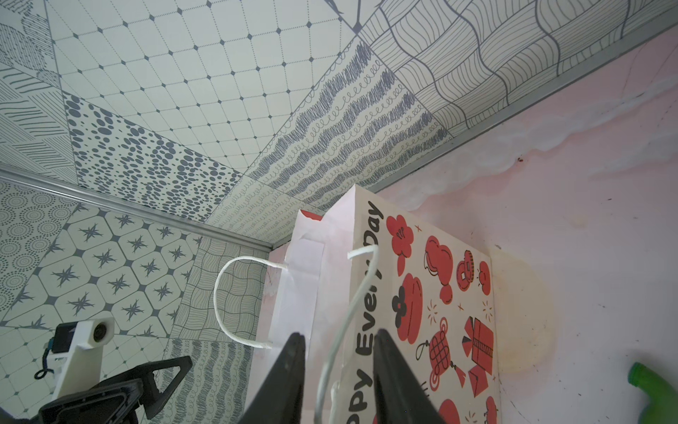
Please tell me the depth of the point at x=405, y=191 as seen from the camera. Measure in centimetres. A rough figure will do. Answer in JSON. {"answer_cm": 51}
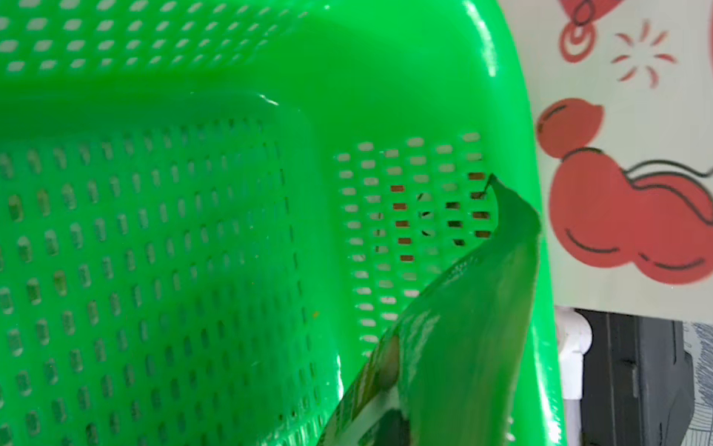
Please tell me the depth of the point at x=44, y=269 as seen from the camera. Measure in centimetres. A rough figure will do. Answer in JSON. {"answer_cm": 16}
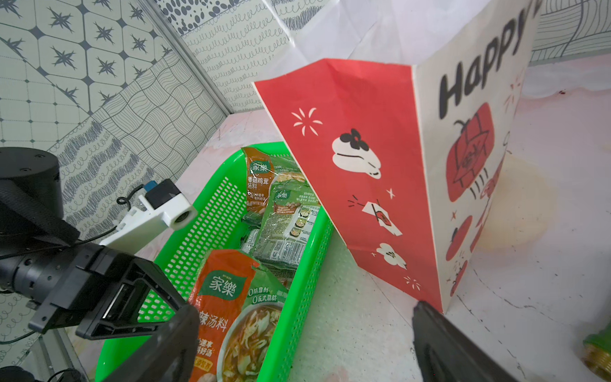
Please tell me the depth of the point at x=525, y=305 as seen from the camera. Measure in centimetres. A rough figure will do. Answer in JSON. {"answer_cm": 23}
